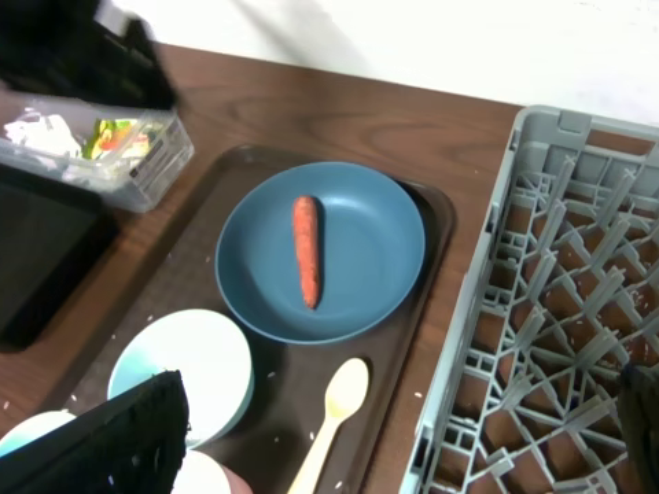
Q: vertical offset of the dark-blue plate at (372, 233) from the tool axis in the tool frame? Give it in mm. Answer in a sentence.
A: The up/down move of the end effector in its own frame that lines it up with the dark-blue plate at (372, 233) is 119 millimetres down.
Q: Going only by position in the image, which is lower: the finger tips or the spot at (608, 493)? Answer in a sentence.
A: In the image, the spot at (608, 493) appears lower than the finger tips.
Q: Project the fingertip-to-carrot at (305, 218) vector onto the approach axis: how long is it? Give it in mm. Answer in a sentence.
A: The approach depth from the fingertips to the carrot at (305, 218) is about 370 millimetres.
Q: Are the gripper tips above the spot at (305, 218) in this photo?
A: No.
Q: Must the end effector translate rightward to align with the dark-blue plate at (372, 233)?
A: no
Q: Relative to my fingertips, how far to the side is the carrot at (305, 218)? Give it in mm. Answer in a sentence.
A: Measured sideways from the fingers, the position of the carrot at (305, 218) is 96 millimetres to the left.
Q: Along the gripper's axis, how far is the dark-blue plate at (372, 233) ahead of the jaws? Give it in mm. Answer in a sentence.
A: Depth-wise, along the approach, the dark-blue plate at (372, 233) lies in front of the fingers by 374 millimetres.
